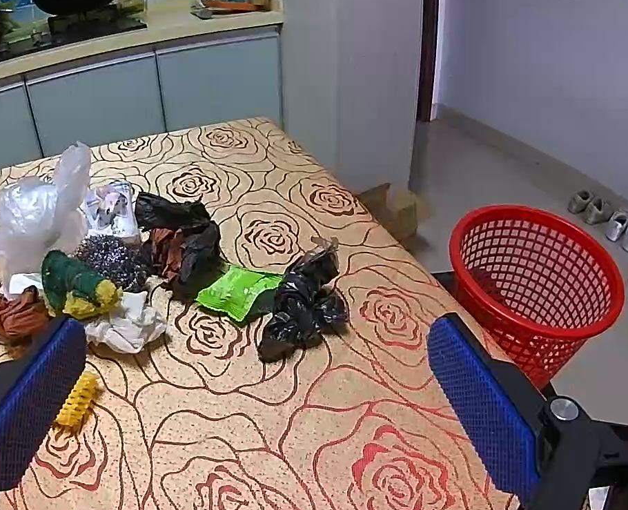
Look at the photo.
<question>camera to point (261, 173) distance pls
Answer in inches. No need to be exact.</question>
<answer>roughly 20 in</answer>
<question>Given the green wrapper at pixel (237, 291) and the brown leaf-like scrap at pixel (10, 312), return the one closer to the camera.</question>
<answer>the brown leaf-like scrap</answer>
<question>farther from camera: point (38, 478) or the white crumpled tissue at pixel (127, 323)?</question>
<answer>the white crumpled tissue at pixel (127, 323)</answer>
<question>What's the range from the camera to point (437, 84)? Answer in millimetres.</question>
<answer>roughly 2422 mm</answer>
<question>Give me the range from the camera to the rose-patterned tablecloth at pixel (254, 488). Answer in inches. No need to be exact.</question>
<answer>roughly 9 in</answer>
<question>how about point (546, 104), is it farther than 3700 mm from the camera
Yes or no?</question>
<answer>no</answer>
